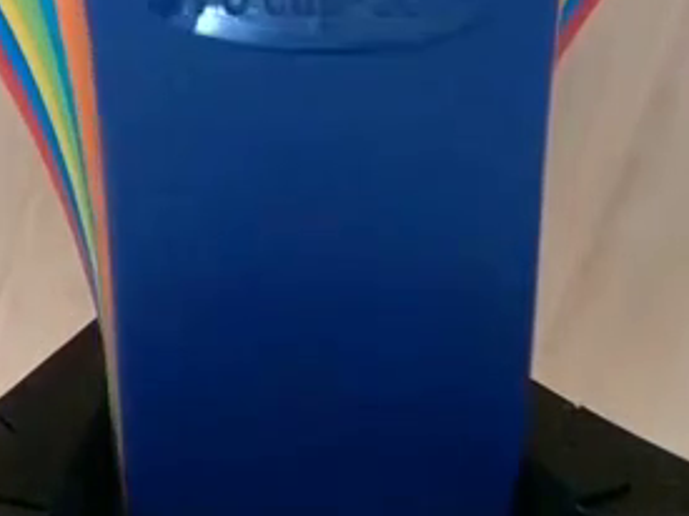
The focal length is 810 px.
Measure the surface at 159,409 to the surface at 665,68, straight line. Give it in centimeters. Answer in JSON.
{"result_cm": 13}
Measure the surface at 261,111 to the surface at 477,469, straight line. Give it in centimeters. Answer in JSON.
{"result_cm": 4}
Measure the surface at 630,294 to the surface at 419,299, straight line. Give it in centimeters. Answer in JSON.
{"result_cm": 12}
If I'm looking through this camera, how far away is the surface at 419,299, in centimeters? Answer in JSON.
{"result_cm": 7}
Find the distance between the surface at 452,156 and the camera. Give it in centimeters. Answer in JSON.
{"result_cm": 6}
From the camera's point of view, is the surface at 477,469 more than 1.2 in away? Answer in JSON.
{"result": true}
